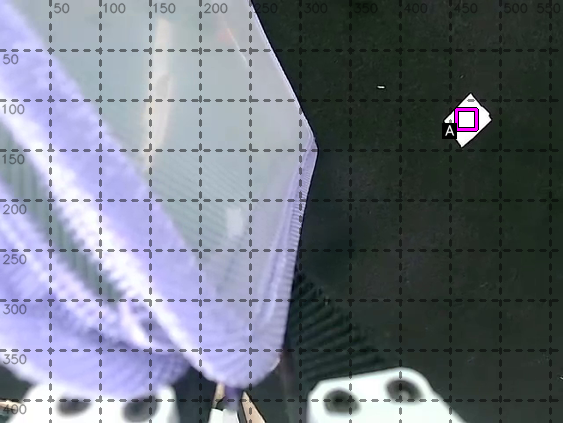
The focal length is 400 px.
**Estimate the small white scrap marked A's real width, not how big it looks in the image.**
Roughly 0.025 m.

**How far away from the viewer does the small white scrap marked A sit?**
0.251 m, roughly.

